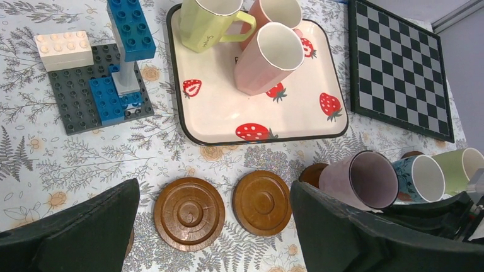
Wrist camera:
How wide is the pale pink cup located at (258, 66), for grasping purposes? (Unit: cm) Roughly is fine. 7 cm.
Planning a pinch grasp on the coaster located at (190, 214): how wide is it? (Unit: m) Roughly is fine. 0.11 m.
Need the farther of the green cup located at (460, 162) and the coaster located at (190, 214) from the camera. The green cup.
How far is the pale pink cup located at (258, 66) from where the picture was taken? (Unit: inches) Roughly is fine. 16 in.
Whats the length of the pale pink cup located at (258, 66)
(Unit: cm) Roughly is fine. 13 cm.
